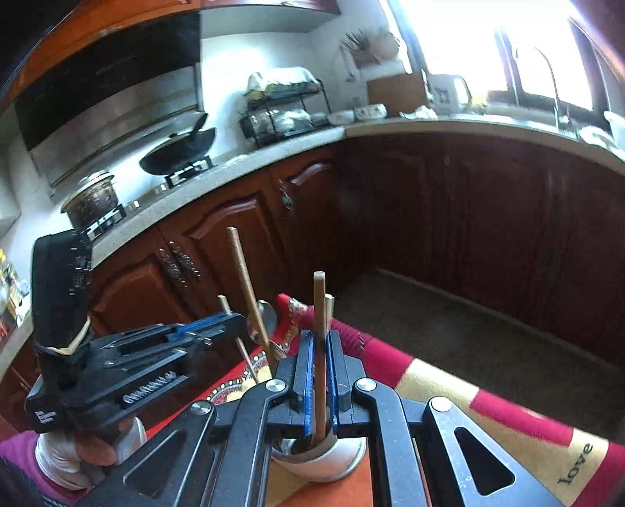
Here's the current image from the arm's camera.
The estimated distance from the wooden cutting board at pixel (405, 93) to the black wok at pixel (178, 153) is 45.9 in.
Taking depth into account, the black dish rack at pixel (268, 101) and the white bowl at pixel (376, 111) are 20.7 in apart.
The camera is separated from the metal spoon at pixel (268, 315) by 8.1 in.
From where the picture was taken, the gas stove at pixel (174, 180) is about 30.7 in away.
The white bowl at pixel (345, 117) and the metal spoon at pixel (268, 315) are 49.1 in apart.
